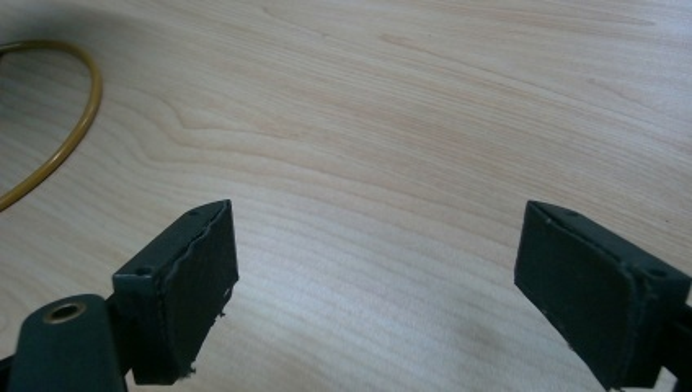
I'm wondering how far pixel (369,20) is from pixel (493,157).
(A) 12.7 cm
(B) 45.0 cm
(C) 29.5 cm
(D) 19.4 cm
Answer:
A
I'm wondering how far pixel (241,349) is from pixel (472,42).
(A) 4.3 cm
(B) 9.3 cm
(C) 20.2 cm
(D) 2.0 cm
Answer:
C
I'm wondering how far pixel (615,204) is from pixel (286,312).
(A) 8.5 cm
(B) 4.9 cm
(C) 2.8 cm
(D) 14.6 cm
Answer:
D
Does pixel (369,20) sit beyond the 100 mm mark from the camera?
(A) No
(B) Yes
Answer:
B
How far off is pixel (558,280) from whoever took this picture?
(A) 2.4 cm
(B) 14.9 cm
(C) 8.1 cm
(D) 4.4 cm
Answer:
C
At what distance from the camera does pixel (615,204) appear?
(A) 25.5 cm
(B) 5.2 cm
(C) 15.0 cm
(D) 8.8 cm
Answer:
C
